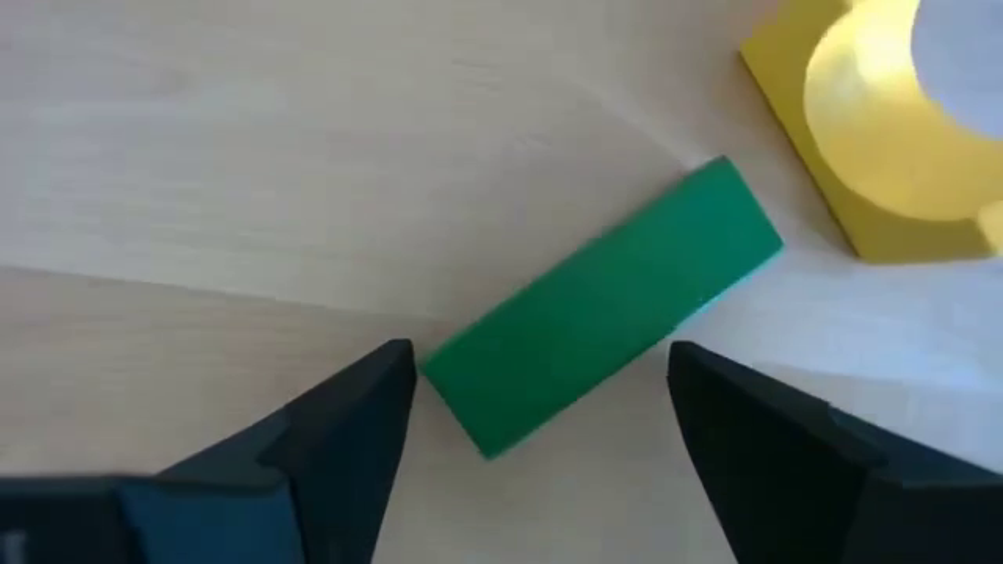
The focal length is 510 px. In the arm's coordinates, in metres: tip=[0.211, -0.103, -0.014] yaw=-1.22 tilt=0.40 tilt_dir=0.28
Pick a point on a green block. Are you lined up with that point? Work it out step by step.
Green block: at (604, 306)
Going straight down, the gripper lands at: (548, 362)
Error right in the picture ~ 0.011 m
Error up in the picture ~ 0.012 m
Picture right, in the arm's axes = (cos(yaw), sin(yaw)) = (cos(-1.22), sin(-1.22)) = (0.344, -0.939)
Picture up, in the arm's axes = (-sin(yaw), cos(yaw)) = (0.939, 0.344)
Move = error right * picture right + error up * picture up = 0.011 * (0.344, -0.939) + 0.012 * (0.939, 0.344) = (0.015, -0.006) m
Target = tip + move = (0.211, -0.103) + (0.015, -0.006) = (0.226, -0.109) m
Distance to move = sqrt(0.015**2 + (-0.006)**2) = 0.016 m
Lined up (within 0.02 m)? 0.016 < 0.02, so yes
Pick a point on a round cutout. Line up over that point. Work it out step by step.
Round cutout: at (909, 195)
Going straight down, the gripper lands at: (548, 362)
Error right in the picture ~ 0.072 m
Error up in the picture ~ 0.034 m
Picture right, in the arm's axes = (cos(yaw), sin(yaw)) = (cos(-1.22), sin(-1.22)) = (0.344, -0.939)
Picture up, in the arm's axes = (-sin(yaw), cos(yaw)) = (0.939, 0.344)
Move = error right * picture right + error up * picture up = 0.072 * (0.344, -0.939) + 0.034 * (0.939, 0.344) = (0.057, -0.056) m
Target = tip + move = (0.211, -0.103) + (0.057, -0.056) = (0.268, -0.159) m
Distance to move = sqrt(0.057**2 + (-0.056)**2) = 0.080 m
Lined up already (within 0.02 m)? 0.080 >= 0.02, so no
